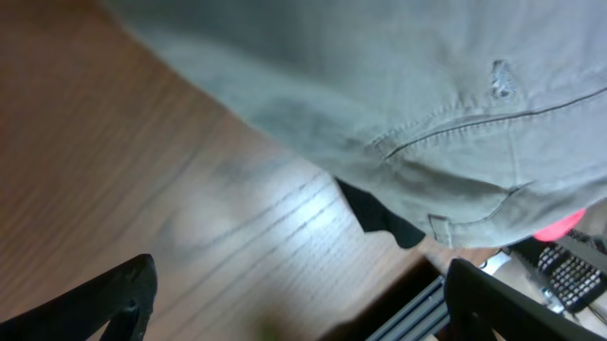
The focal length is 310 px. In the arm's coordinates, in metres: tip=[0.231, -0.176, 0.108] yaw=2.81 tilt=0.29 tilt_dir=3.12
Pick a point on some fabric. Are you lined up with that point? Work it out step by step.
Fabric: at (434, 96)
Spot straight below the gripper: (251, 162)
Offset right in the picture ≈ 0.084 m
Offset up in the picture ≈ 0.048 m
Picture right, in the arm's axes = (cos(yaw), sin(yaw)) = (cos(2.81), sin(2.81)) = (-0.946, 0.326)
Picture up, in the arm's axes = (-sin(yaw), cos(yaw)) = (-0.326, -0.946)
Move = offset right · picture right + offset up · picture up = 0.084 · (-0.946, 0.326) + 0.048 · (-0.326, -0.946) = (-0.095, -0.018) m
New position = tip + move = (0.231, -0.176) + (-0.095, -0.018) = (0.136, -0.194) m
Length of the move = √((-0.095)² + (-0.018)²) = 0.097 m
Lined up (within 0.02 m)? 0.097 ≥ 0.02, so no
